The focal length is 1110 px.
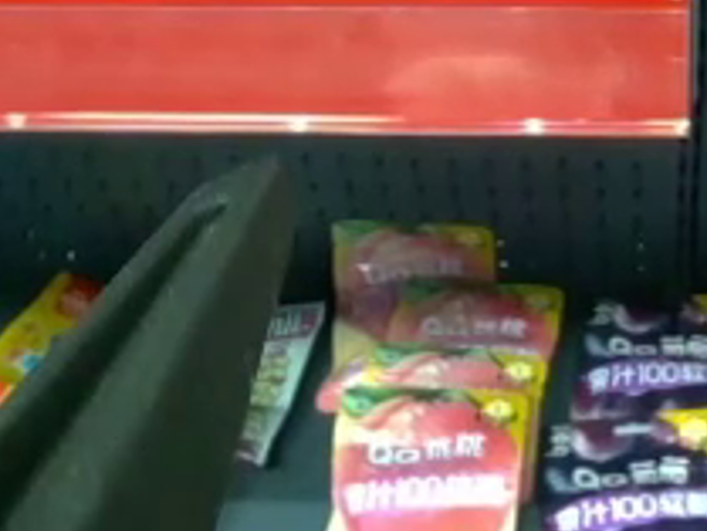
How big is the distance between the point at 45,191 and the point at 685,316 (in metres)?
0.439

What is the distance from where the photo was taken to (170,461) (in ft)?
0.326

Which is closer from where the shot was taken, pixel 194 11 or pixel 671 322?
pixel 194 11

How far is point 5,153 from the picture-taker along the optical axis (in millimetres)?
799

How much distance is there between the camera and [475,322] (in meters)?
0.738

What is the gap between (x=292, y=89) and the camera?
0.323m

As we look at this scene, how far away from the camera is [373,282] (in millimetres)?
790

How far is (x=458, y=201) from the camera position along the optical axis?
0.747 m

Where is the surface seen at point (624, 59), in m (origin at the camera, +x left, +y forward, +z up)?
(-0.073, 0.293, 0.056)

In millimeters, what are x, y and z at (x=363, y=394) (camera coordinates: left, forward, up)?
(-9, 691, -79)

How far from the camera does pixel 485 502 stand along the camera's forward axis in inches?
24.53

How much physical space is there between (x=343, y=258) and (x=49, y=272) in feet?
0.723

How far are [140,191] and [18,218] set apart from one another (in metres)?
0.096

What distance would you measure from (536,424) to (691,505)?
108mm

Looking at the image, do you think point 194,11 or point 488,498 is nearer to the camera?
point 194,11

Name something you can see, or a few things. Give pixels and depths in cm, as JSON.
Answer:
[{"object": "snack packets", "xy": [647, 502], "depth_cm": 61.2}]

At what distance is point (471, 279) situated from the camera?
2.538ft
